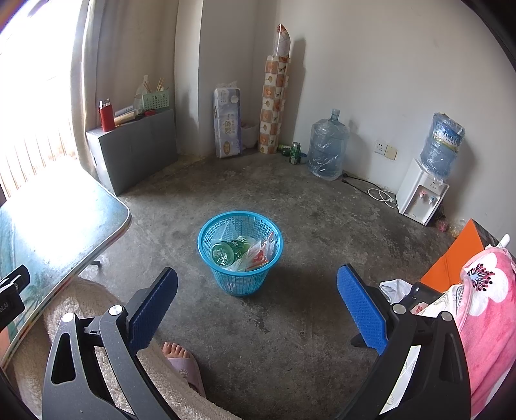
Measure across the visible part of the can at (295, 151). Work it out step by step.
Actual size ≈ 17.3 cm
Edge pixels: (294, 164), (296, 141)
Apparent size = √((296 − 294)² + (164 − 141)²) = 23 px
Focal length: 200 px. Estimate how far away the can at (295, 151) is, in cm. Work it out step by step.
Distance = focal length × actual size ÷ apparent size = 200 × 17.3 ÷ 23 = 150.4 cm
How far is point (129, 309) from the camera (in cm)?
6.8
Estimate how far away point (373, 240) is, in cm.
91.1
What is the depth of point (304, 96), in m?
1.329
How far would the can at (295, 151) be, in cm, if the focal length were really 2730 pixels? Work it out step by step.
Distance = focal length × actual size ÷ apparent size = 2730 × 17.3 ÷ 23 = 2053.4 cm
